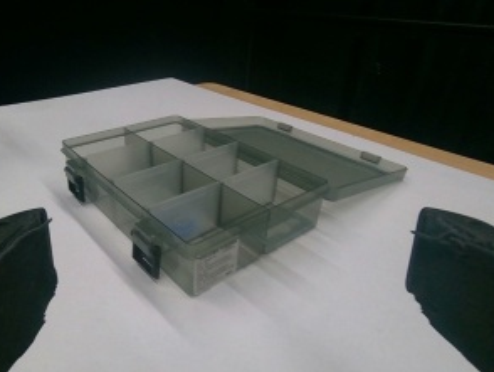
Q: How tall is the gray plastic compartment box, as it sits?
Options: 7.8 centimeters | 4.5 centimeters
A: 4.5 centimeters
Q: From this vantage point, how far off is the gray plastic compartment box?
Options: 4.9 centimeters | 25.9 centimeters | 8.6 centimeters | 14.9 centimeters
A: 25.9 centimeters
